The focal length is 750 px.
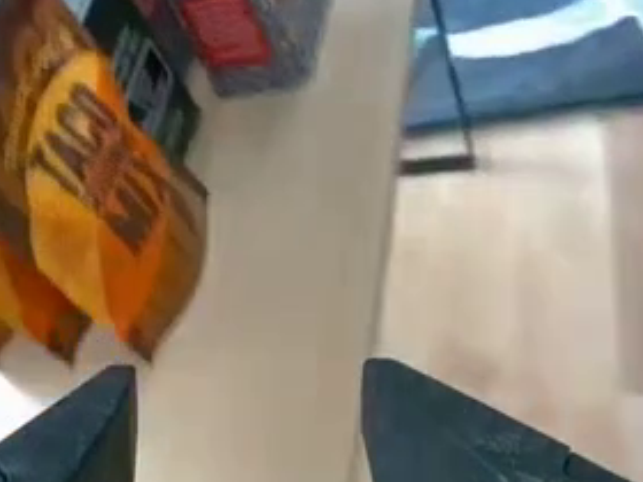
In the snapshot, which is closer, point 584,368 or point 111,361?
point 111,361

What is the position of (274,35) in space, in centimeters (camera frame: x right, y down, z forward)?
(-1.9, -7.9, 29.1)

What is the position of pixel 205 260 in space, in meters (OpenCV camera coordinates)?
(-0.044, 0.007, 0.276)

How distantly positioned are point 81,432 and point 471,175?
0.392 metres

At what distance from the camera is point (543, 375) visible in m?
0.370

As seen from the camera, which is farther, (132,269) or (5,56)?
(132,269)

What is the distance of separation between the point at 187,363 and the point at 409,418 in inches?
6.78

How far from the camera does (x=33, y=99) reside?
0.205 meters

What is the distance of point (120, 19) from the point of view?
0.867 ft

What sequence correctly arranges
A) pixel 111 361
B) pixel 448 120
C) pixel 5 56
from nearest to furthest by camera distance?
pixel 5 56
pixel 111 361
pixel 448 120

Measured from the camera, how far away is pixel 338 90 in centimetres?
30.7

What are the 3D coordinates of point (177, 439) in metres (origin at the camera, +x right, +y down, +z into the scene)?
(-0.047, 0.065, 0.236)

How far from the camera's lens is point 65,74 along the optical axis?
21.5cm

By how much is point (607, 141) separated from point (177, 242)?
0.892 feet

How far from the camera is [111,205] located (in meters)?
0.226

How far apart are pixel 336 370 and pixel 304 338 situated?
0.017m

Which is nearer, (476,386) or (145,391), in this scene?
(145,391)

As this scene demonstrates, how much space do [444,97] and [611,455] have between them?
232 mm

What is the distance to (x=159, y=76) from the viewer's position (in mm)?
288

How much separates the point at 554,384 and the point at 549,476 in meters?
0.307

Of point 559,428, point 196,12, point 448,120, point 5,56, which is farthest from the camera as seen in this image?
point 448,120

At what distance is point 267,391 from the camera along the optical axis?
0.779 feet

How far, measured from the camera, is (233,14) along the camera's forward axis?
0.283 metres
